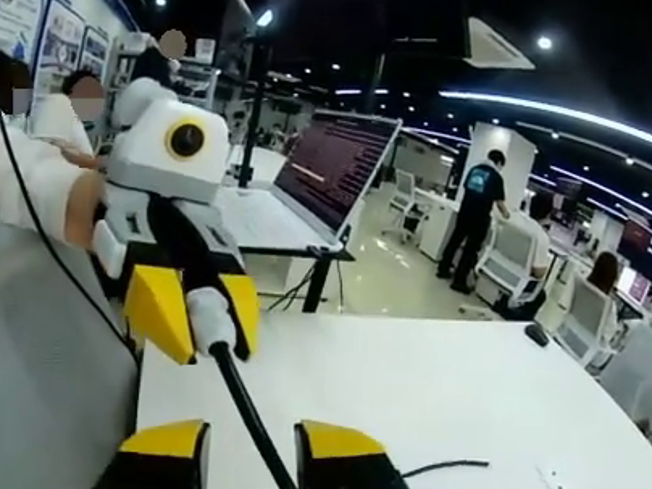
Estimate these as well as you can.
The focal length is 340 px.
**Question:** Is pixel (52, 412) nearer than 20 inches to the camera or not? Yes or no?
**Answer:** Yes.

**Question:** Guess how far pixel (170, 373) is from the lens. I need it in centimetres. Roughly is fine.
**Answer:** The camera is 39 centimetres from pixel (170, 373).

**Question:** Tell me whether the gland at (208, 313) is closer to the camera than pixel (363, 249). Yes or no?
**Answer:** Yes.

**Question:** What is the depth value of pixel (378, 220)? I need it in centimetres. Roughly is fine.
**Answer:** 489 centimetres.

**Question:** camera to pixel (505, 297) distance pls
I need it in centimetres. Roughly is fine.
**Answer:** That's 268 centimetres.

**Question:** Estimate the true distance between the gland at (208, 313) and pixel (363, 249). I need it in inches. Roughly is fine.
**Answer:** Just about 144 inches.

